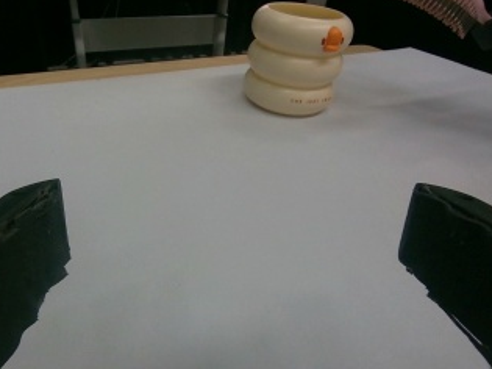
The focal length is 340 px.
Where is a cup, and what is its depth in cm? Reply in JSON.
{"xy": [303, 32], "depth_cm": 31.6}
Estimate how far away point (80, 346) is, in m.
0.16
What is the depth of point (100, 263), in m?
0.20
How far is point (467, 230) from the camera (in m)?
0.07
